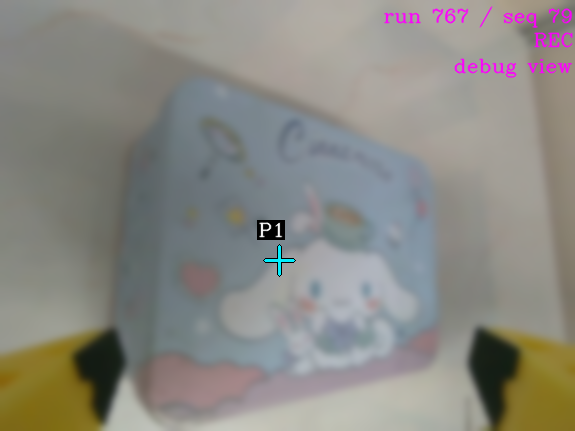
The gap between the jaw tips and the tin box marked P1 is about 59mm.
